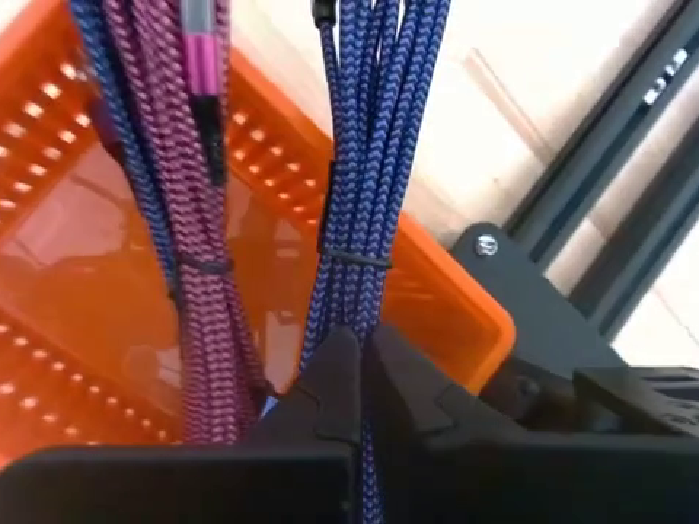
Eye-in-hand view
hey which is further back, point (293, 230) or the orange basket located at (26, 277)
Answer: point (293, 230)
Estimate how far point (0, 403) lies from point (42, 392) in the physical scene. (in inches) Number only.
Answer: 0.7
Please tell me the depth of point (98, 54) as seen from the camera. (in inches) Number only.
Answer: 3.9
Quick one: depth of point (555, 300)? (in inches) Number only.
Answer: 8.4
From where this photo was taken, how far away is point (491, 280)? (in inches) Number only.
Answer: 8.0
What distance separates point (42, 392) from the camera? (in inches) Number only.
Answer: 5.2
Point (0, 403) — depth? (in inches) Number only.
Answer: 4.5
